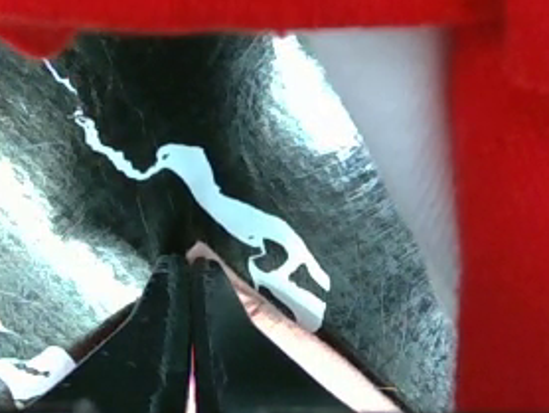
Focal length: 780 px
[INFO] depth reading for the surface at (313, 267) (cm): 15.5
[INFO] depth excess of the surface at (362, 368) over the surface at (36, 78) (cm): 4.1
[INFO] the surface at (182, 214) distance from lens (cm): 14.5
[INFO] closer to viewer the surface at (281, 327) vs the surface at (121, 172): surface at (121, 172)
